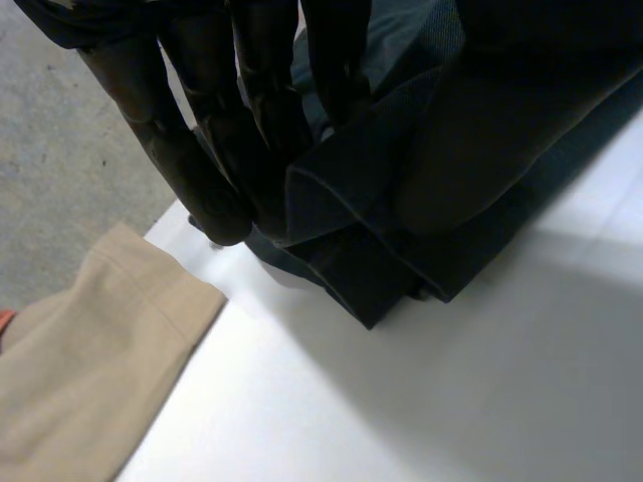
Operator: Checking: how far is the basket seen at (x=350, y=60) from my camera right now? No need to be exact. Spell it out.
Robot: not visible
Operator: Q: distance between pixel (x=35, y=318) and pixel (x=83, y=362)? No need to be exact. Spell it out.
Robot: eight centimetres
